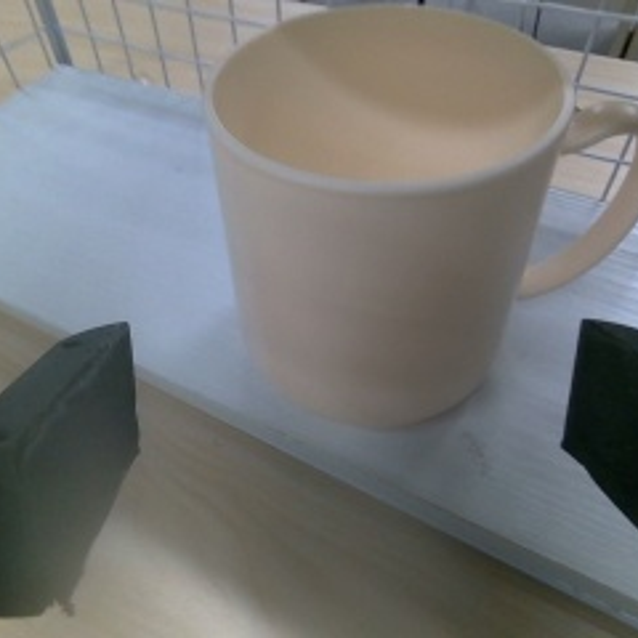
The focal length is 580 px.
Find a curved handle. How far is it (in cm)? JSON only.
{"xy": [607, 120], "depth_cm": 13.7}
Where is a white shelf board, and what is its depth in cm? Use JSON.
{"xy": [54, 208], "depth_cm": 25.5}
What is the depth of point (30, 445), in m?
0.067
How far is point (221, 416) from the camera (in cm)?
19.3
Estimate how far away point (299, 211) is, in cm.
11.6
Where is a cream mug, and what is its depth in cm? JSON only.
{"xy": [394, 118], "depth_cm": 16.8}
